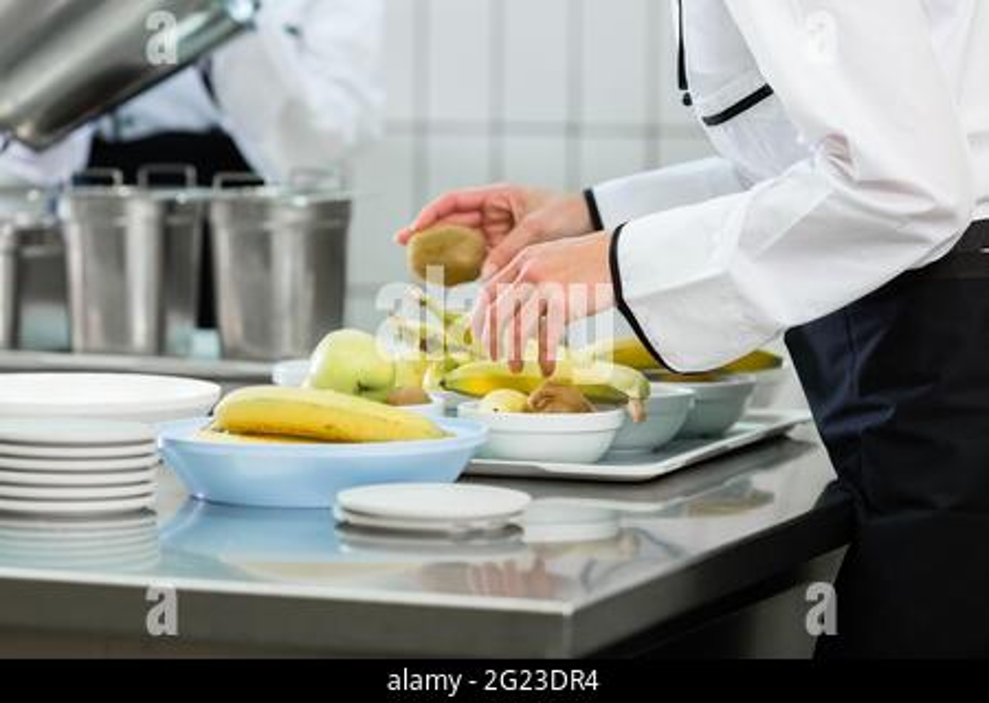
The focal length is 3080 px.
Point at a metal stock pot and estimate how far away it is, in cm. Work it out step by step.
Location: (280, 262)
Opposite edges: (267, 359), (295, 174)
Apparent size = sqrt((295 - 267)^2 + (359 - 174)^2) = 187 px
Real size: about 25.7 cm
Distance = focal length * real size / apparent size = 3080 * 25.7 / 187 = 423.3 cm
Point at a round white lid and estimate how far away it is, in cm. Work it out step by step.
Location: (434, 501)
Opposite edges: (339, 499), (528, 504)
Apparent size = sqrt((528 - 339)^2 + (504 - 499)^2) = 189 px
Real size: about 15.3 cm
Distance = focal length * real size / apparent size = 3080 * 15.3 / 189 = 249.3 cm
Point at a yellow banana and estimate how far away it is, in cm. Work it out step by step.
Location: (319, 416)
Opposite edges: (216, 409), (442, 431)
Apparent size = sqrt((442 - 216)^2 + (431 - 409)^2) = 227 px
Real size: about 19.3 cm
Distance = focal length * real size / apparent size = 3080 * 19.3 / 227 = 261.9 cm
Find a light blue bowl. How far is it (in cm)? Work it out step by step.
Location: (308, 466)
Opposite edges: (172, 466), (471, 458)
Apparent size = sqrt((471 - 172)^2 + (466 - 458)^2) = 299 px
Real size: about 25.1 cm
Distance = focal length * real size / apparent size = 3080 * 25.1 / 299 = 258.6 cm
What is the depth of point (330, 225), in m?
4.281
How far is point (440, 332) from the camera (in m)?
3.054
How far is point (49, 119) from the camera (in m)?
3.830
